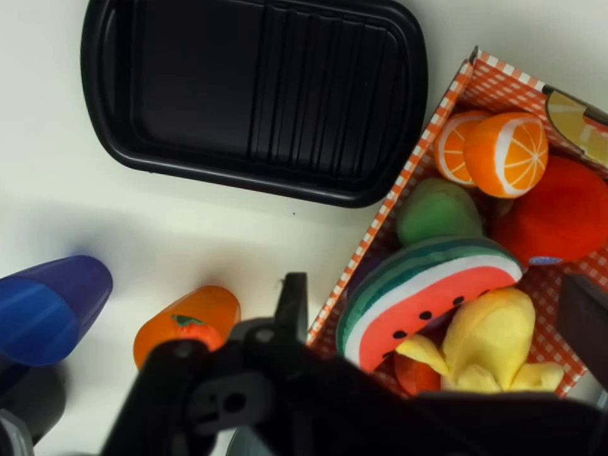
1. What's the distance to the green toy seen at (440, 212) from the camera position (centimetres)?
In camera coordinates, the green toy seen at (440, 212) has a depth of 32.2 cm.
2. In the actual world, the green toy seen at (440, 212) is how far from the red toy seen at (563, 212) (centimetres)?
The green toy seen at (440, 212) and the red toy seen at (563, 212) sit about 7.9 cm from each other.
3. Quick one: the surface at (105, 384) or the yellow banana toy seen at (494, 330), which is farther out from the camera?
Measured from the camera, the farther of the yellow banana toy seen at (494, 330) and the surface at (105, 384) is the surface at (105, 384).
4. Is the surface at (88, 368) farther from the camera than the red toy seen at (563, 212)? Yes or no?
yes
